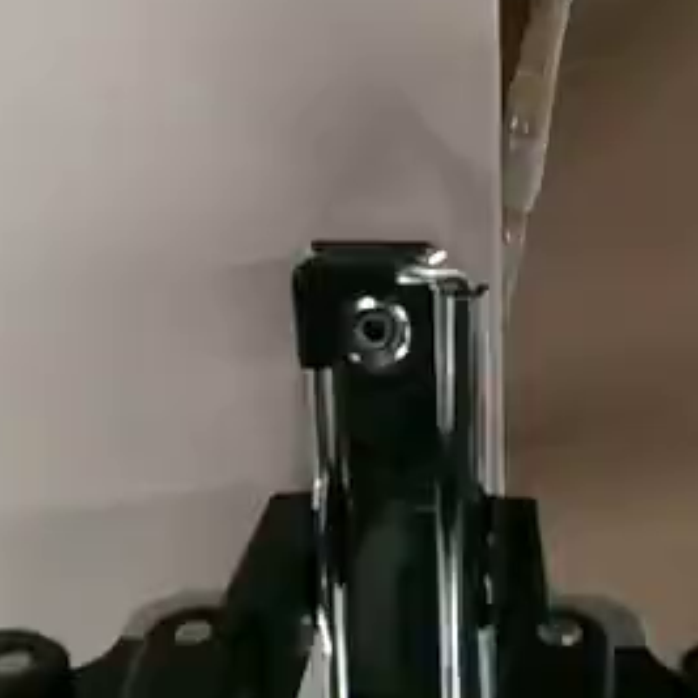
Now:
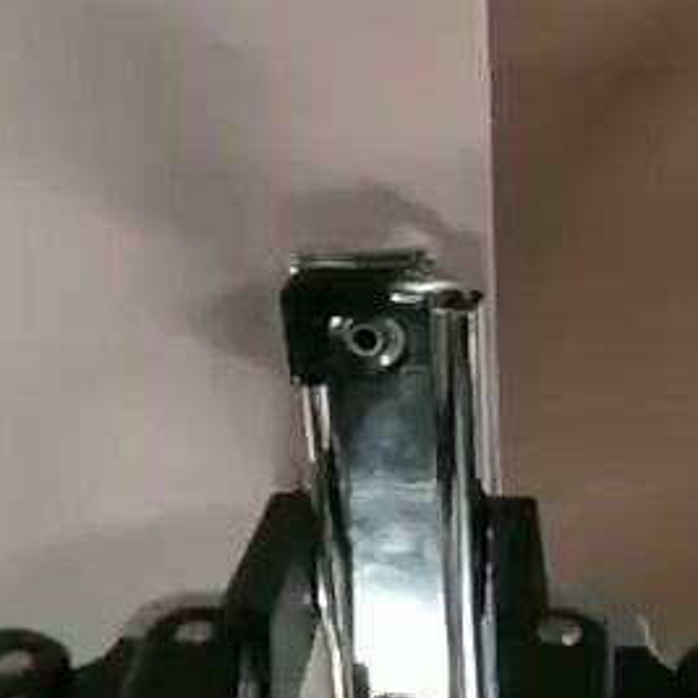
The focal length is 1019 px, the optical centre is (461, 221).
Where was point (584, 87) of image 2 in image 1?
out of view
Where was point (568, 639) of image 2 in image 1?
on the gripper
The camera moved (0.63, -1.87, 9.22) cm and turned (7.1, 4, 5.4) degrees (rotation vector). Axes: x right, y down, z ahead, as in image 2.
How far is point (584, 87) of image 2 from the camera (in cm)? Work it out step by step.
Same point in image 1: out of view, so can't triangulate
Depth ~ 50.6 cm
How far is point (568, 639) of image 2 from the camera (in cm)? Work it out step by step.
Same point in image 1: it moves with the camera, so can't triangulate
Depth ~ 10.6 cm
